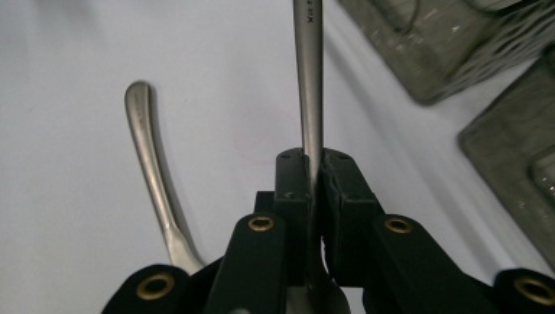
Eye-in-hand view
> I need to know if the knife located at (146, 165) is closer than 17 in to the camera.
yes
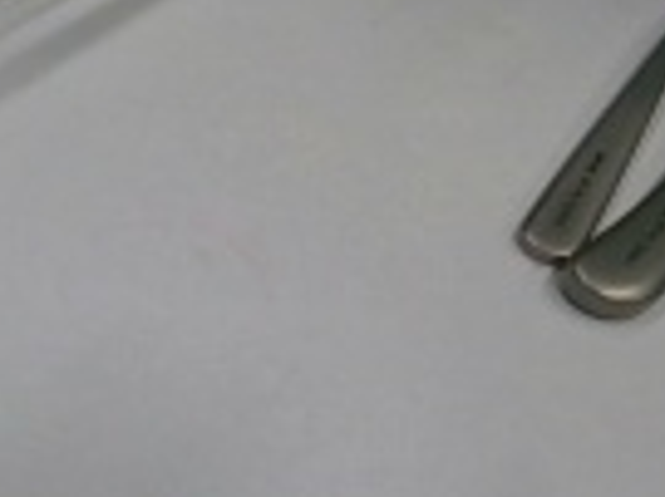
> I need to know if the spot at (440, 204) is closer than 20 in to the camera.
yes
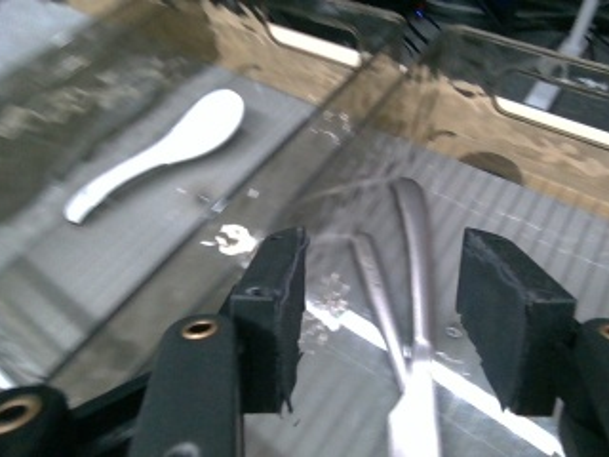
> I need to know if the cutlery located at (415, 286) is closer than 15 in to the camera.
yes
